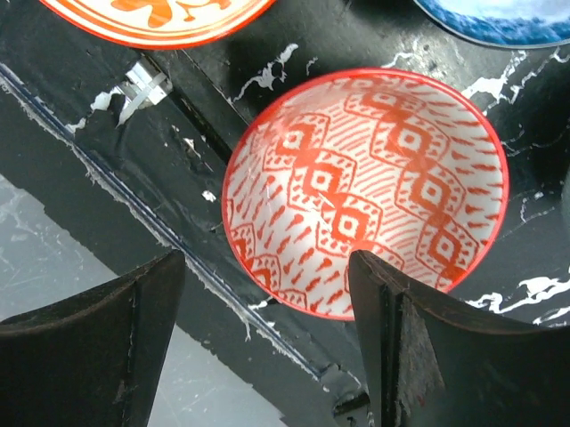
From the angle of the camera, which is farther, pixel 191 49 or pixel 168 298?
pixel 191 49

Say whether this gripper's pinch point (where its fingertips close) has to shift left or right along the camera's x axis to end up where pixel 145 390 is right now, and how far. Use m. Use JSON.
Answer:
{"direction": "left", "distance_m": 0.034}

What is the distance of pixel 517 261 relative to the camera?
22.2 cm

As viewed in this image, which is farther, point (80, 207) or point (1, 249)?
point (1, 249)

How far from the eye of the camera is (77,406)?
0.070 meters

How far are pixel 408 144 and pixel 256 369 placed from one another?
0.217m

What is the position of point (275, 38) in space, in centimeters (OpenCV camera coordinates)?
(-0.5, -8.6, 16.7)

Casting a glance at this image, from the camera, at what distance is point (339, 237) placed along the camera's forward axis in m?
0.196

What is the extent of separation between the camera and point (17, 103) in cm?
18.9

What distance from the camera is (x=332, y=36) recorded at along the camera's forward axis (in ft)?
0.542

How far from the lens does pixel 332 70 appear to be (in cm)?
17.3

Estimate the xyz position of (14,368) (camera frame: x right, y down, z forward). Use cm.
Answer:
(-4.1, 2.3, 5.3)

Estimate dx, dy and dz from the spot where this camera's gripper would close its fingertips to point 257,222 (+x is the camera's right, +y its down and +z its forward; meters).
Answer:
(-0.006, -0.014, 0.024)

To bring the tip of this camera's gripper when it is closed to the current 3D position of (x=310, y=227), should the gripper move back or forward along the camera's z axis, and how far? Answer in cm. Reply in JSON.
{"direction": "forward", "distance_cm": 4.5}

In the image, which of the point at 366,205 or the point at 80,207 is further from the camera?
the point at 80,207

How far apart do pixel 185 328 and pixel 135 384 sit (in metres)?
0.180

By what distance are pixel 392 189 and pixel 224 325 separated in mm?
161

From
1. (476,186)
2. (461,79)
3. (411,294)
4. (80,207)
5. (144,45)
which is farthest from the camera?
(80,207)

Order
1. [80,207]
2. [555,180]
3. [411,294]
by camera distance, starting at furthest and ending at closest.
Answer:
[80,207] → [555,180] → [411,294]

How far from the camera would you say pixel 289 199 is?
0.619 ft

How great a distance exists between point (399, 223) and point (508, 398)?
0.456 ft

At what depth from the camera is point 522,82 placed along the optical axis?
0.170 meters

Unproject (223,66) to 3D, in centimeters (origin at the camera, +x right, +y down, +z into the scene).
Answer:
(-3.1, -7.6, 17.5)

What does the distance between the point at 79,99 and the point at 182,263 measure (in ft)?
0.383

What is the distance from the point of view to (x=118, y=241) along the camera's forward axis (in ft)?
0.759

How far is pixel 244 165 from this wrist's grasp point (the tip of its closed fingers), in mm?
40

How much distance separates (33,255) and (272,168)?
19.0cm
